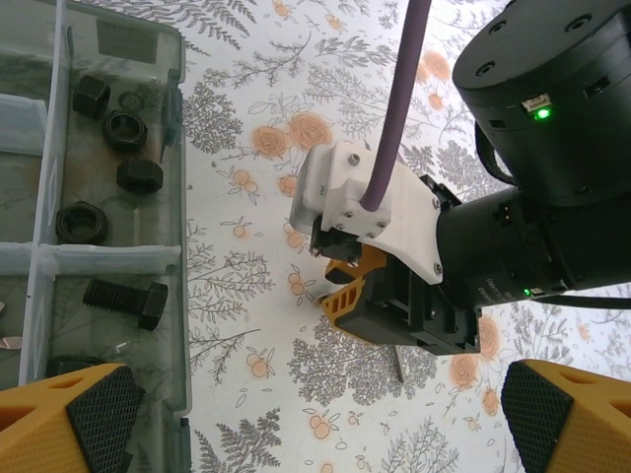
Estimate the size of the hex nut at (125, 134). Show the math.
Real size ≈ 2.6 cm
Edge pixels: (125, 111), (125, 151)
Apparent size = 151 - 111 = 40 px
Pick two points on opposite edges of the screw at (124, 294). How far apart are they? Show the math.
Real size ≈ 4.1 cm
Edge pixels: (90, 281), (163, 310)
Apparent size = √((163 - 90)² + (310 - 281)²) = 79 px
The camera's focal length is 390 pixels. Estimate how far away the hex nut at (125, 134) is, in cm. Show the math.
Depth = focal length · real size / apparent size = 390 · 2.6 / 40 = 25.4 cm
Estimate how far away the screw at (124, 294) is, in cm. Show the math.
Depth = focal length · real size / apparent size = 390 · 4.1 / 79 = 20.2 cm
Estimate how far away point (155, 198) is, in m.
0.254
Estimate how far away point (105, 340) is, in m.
0.218
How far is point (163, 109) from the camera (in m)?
0.244
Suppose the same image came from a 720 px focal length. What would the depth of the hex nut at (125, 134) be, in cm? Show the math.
Depth = focal length · real size / apparent size = 720 · 2.6 / 40 = 46.8 cm
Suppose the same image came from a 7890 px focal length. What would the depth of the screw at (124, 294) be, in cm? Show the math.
Depth = focal length · real size / apparent size = 7890 · 4.1 / 79 = 409.5 cm
